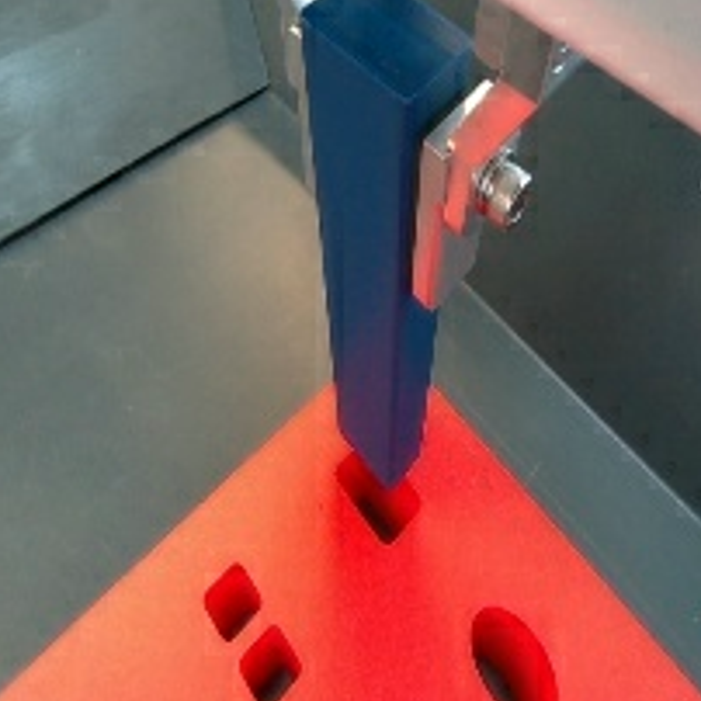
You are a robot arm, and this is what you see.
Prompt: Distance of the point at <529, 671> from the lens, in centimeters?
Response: 23

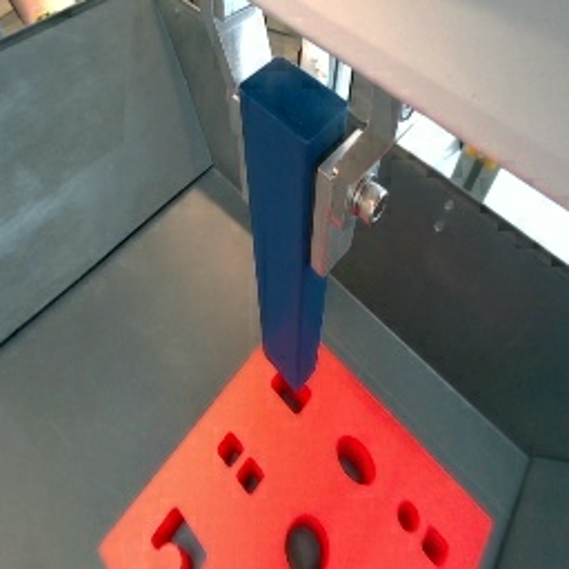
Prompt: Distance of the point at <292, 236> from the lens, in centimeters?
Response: 14

